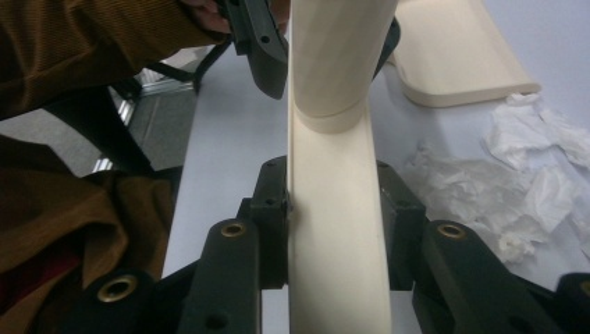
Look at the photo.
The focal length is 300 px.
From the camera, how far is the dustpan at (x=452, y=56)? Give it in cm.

~28.3 cm

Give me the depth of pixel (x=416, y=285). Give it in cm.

~7.8 cm

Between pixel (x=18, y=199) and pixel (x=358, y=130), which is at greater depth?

pixel (x=18, y=199)

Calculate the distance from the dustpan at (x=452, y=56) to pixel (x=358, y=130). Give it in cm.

~24.2 cm

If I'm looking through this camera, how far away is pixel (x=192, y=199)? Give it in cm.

~26.8 cm

